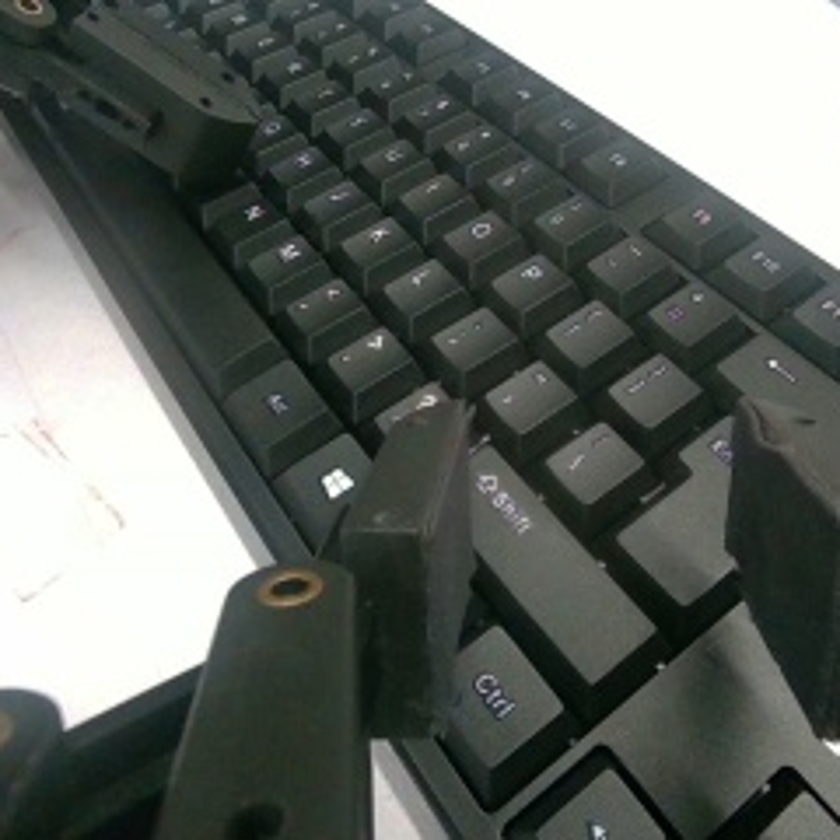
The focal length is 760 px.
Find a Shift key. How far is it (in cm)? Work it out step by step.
Location: (575, 621)
Endpoints: (504, 616), (582, 546)
Size in pixels = √((582 - 504)² + (616 - 546)²) = 105 px
Real size ≈ 1.7 cm
Distance = focal length · real size / size in pixels = 760 · 1.7 / 105 = 12.3 cm
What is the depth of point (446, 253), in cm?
17.2
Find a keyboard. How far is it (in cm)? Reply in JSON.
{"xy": [456, 246], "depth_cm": 17.0}
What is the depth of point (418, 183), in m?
0.188
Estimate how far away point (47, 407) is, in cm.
17.7
